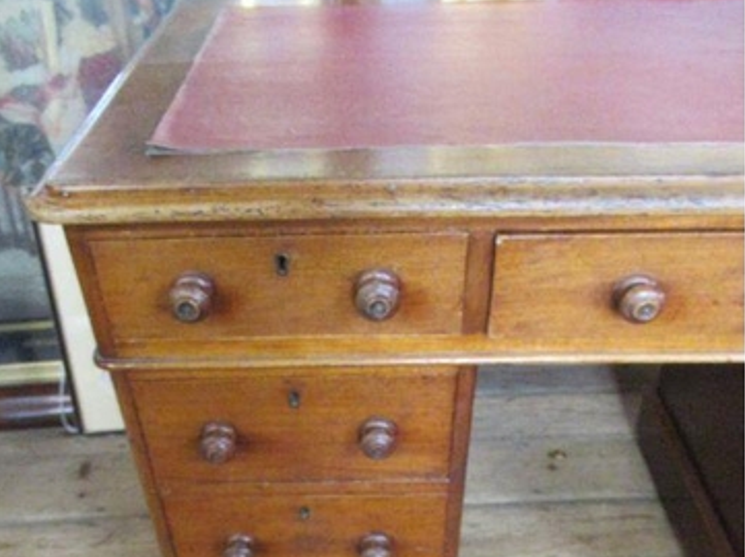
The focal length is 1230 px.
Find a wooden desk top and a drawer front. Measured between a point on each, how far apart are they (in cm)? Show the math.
Wooden desk top: at (444, 155), depth ≈ 117.5 cm
Drawer front: at (279, 287), depth ≈ 120.3 cm
Difference across the image ≈ 20.1 cm
Depth difference = 120.3 - 117.5 = 2.8 cm
Straight-line distance = sqrt(difference across the image^2 + depth difference^2) = sqrt(20.1^2 + 2.8^2) = 20.3 cm
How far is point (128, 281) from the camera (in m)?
1.198
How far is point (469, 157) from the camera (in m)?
1.171
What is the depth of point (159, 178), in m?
1.146
